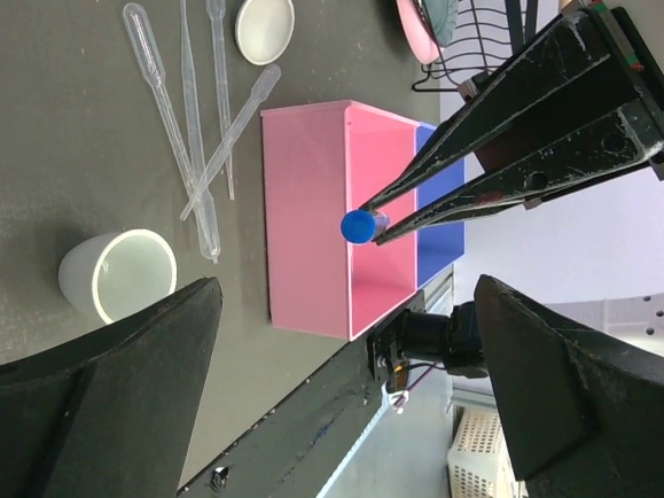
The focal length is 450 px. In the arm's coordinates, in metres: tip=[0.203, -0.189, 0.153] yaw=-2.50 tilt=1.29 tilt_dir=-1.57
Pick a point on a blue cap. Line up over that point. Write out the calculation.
Blue cap: pixel (358, 226)
Going straight down, the gripper lands at: (82, 271)
Gap right in the picture ≈ 0.018 m
Gap up in the picture ≈ 0.020 m
Picture right, in the arm's axes = (cos(yaw), sin(yaw)) = (cos(-2.50), sin(-2.50)) = (-0.801, -0.598)
Picture up, in the arm's axes = (-sin(yaw), cos(yaw)) = (0.598, -0.801)
Move = gap right × picture right + gap up × picture up = 0.018 × (-0.801, -0.598) + 0.020 × (0.598, -0.801) = (-0.002, -0.027) m
Target = tip + move = (0.203, -0.189) + (-0.002, -0.027) = (0.201, -0.216) m
Distance to move = √((-0.002)² + (-0.027)²) = 0.027 m
Already lined up (within 0.02 m)? 0.027 ≥ 0.02, so no
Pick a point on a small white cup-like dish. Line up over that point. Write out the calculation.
Small white cup-like dish: pixel (114, 274)
Going straight down, the gripper lands at: (82, 271)
Gap right in the picture ≈ 0.009 m
Gap up in the picture ≈ -0.002 m
Picture right, in the arm's axes = (cos(yaw), sin(yaw)) = (cos(-2.50), sin(-2.50)) = (-0.801, -0.598)
Picture up, in the arm's axes = (-sin(yaw), cos(yaw)) = (0.598, -0.801)
Move = gap right × picture right + gap up × picture up = 0.009 × (-0.801, -0.598) + (-0.002) × (0.598, -0.801) = (-0.008, -0.004) m
Target = tip + move = (0.203, -0.189) + (-0.008, -0.004) = (0.195, -0.193) m
Distance to move = √((-0.008)² + (-0.004)²) = 0.009 m
Already lined up (within 0.02 m)? 0.009 < 0.02, so yes
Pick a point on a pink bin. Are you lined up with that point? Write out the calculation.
Pink bin: pixel (330, 154)
Going straight down, the gripper lands at: (82, 271)
Gap right in the picture ≈ 0.137 m
Gap up in the picture ≈ 0.072 m
Picture right, in the arm's axes = (cos(yaw), sin(yaw)) = (cos(-2.50), sin(-2.50)) = (-0.801, -0.598)
Picture up, in the arm's axes = (-sin(yaw), cos(yaw)) = (0.598, -0.801)
Move = gap right × picture right + gap up × picture up = 0.137 × (-0.801, -0.598) + 0.072 × (0.598, -0.801) = (-0.067, -0.140) m
Target = tip + move = (0.203, -0.189) + (-0.067, -0.140) = (0.136, -0.329) m
Distance to move = √((-0.067)² + (-0.140)²) = 0.155 m
Lined up (within 0.02 m)? 0.155 ≥ 0.02, so no
